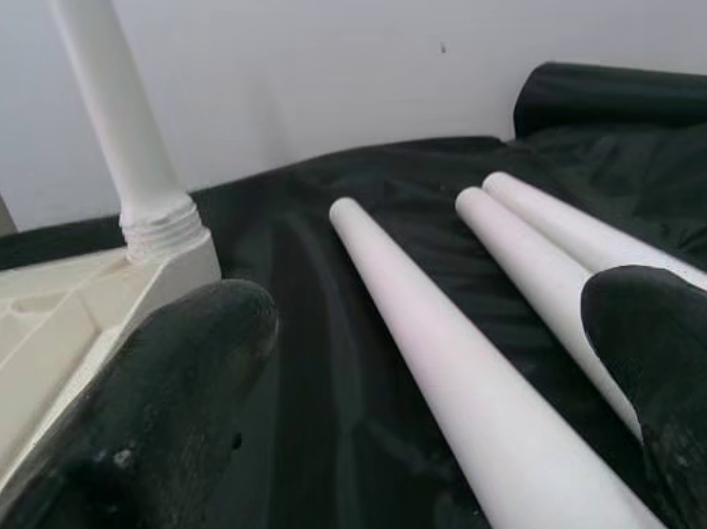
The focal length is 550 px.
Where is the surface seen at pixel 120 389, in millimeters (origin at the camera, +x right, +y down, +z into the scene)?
(-27, 14, 64)

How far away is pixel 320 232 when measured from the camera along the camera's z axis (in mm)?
438

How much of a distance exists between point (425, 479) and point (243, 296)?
0.138 meters

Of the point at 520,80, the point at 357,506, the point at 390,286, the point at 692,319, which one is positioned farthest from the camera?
the point at 520,80

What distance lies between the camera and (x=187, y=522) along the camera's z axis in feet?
0.237

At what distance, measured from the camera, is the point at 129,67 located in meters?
0.367

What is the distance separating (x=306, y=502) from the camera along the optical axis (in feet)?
0.664

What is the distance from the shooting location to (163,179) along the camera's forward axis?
38.5 centimetres

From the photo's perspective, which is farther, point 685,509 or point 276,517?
point 276,517

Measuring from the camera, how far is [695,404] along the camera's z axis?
7.1 centimetres

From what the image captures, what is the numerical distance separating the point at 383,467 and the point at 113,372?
0.162 meters

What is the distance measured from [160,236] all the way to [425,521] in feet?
0.870

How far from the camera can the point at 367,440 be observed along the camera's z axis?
225 mm

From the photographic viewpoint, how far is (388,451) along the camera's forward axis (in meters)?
0.218

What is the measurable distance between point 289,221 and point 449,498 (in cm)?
31.7

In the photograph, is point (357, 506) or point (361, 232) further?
point (361, 232)

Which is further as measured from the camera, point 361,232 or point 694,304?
point 361,232

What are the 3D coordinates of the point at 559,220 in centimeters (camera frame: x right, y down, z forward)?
(12.3, -2.6, 31.8)

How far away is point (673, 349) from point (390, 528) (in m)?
0.138

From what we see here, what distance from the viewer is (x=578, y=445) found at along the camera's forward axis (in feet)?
0.518

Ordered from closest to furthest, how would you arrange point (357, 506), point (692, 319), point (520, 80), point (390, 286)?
point (692, 319), point (357, 506), point (390, 286), point (520, 80)

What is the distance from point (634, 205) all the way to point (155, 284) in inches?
13.69

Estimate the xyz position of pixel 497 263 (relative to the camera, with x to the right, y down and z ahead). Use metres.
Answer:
(0.092, -0.001, 0.345)
